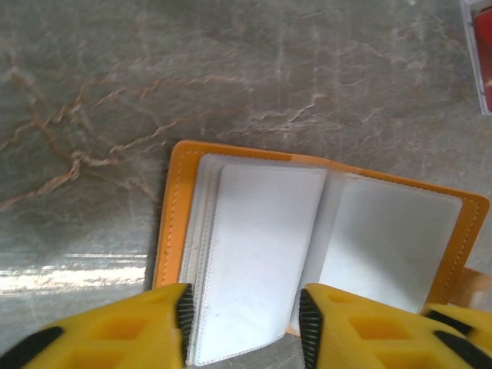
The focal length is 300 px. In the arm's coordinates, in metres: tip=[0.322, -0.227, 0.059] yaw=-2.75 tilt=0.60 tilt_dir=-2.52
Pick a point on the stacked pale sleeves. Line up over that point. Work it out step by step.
Stacked pale sleeves: pixel (260, 246)
Spot straight below the gripper: (201, 252)
Gap right in the picture ≈ 0.027 m
Gap up in the picture ≈ -0.005 m
Picture right, in the arm's axes = (cos(yaw), sin(yaw)) = (cos(-2.75), sin(-2.75)) = (-0.924, -0.382)
Picture up, in the arm's axes = (-sin(yaw), cos(yaw)) = (0.382, -0.924)
Move = gap right · picture right + gap up · picture up = 0.027 · (-0.924, -0.382) + (-0.005) · (0.382, -0.924) = (-0.027, -0.006) m
Goal = tip + move = (0.322, -0.227) + (-0.027, -0.006) = (0.295, -0.233) m
Length of the move = √((-0.027)² + (-0.006)²) = 0.028 m
Lined up before the move (within 0.02 m)? 0.028 ≥ 0.02, so no
